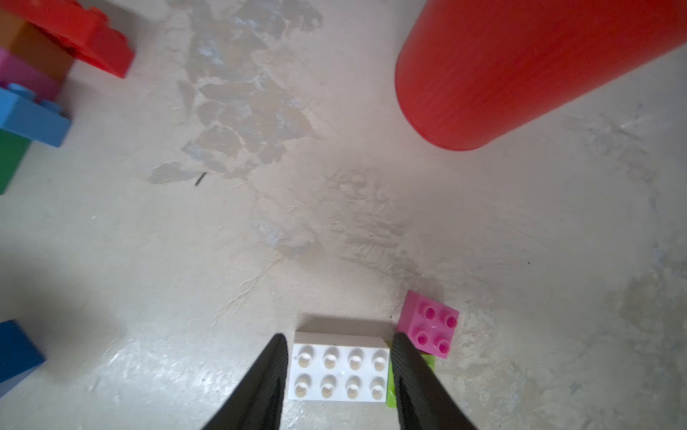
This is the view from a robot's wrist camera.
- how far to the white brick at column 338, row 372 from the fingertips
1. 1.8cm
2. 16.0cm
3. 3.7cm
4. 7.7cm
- 4
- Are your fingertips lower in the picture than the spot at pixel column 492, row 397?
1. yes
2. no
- 2
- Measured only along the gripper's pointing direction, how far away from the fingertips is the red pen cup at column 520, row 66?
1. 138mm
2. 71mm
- 2
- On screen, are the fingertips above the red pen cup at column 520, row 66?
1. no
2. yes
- 1
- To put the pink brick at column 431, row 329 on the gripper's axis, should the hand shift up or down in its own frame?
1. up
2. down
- 2
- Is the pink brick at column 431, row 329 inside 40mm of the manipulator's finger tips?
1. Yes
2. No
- 2
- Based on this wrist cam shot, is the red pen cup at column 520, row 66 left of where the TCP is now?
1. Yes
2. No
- 2
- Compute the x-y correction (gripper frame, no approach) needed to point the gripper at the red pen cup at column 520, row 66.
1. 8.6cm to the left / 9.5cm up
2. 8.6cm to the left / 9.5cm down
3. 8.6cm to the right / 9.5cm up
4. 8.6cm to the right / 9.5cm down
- 3
